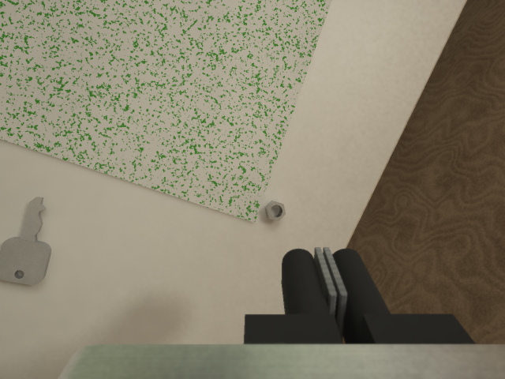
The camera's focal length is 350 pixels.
Report the distance the nut lies ahead of the fingertips along the gripper's heading. In mm, please. Just the number.
Answer: 72
what's the side-to-side gap from the fingers to the nut
In mm, please. Just the number. Positive means left.
Answer: 8
With respect to the gripper, is the key located on the left or on the right?
Answer: left
How far across, left or right, is the spot at (x=200, y=266) from the jaws? In mm, please. Just the number. Use signs: + is left.
Answer: 51
Verify: TCP axis passes within 19 mm of the spot at (x=350, y=197).
Answer: No.
How far do I need to slide sideways to line up with the spot at (x=136, y=291)? In mm, please. Just the number. Positive means left.
Answer: 82
